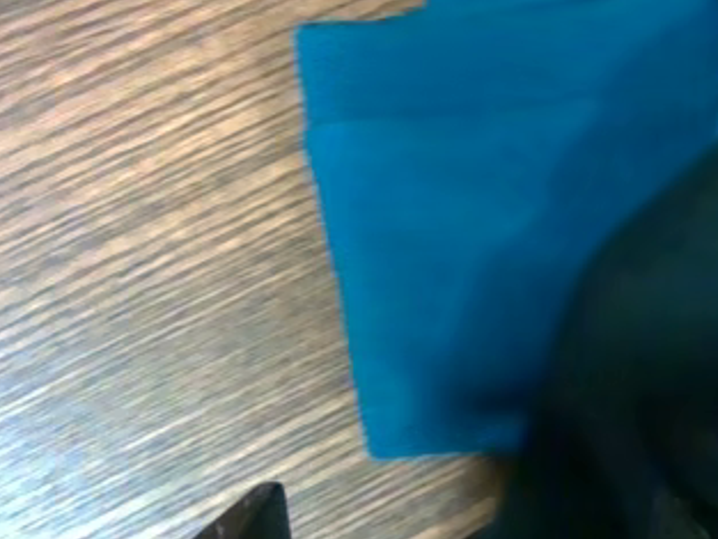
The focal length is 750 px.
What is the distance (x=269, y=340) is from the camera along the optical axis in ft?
0.467

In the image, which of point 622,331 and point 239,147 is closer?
point 622,331

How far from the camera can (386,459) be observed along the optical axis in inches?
5.42

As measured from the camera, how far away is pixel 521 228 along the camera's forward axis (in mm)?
132

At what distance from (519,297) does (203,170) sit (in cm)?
6.4

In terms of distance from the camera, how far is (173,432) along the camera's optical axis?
14.2 centimetres

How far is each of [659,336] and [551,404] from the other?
23mm

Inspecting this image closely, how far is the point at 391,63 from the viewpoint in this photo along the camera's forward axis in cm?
13.5

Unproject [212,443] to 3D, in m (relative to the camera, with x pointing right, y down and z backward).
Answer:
(-0.025, 0.031, -0.141)

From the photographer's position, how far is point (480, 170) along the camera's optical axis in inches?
5.24

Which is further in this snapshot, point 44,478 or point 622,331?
point 44,478

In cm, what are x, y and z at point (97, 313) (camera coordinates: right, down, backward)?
(-4.6, 0.8, -14.6)

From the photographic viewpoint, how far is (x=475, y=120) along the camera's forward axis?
0.440 ft

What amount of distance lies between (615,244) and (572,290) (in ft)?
0.040

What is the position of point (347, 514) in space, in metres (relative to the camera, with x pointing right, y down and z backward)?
(-0.001, 0.044, -0.137)

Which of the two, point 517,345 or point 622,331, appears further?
point 517,345

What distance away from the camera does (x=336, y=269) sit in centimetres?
13.5

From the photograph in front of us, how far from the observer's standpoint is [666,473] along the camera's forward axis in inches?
4.12

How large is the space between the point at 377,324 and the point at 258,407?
27 mm

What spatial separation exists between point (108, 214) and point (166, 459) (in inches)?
1.83

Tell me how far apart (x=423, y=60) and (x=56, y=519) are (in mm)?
104
